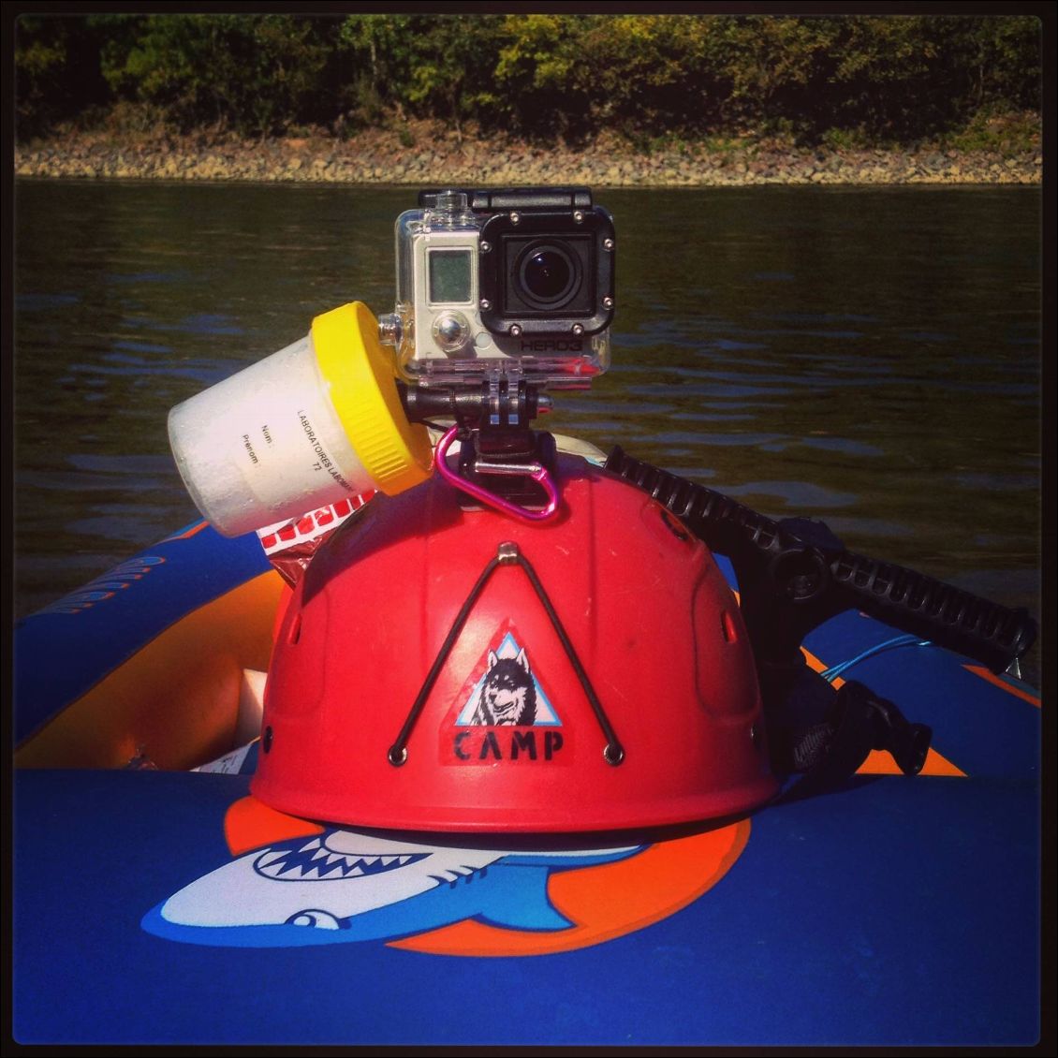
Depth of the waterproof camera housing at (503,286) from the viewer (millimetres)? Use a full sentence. Looking through the camera, the waterproof camera housing at (503,286) is about 793 millimetres away.
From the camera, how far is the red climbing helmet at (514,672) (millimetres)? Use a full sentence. The red climbing helmet at (514,672) lies at roughly 790 millimetres from the camera.
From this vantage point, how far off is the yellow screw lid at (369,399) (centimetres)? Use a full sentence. The estimated depth of the yellow screw lid at (369,399) from the camera is 77.4 centimetres.
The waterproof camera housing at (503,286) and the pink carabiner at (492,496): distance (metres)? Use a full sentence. The vector from the waterproof camera housing at (503,286) to the pink carabiner at (492,496) has a length of 0.075 metres.
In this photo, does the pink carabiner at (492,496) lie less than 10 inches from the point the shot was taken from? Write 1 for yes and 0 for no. 0
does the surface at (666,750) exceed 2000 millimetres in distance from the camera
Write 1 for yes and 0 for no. 0
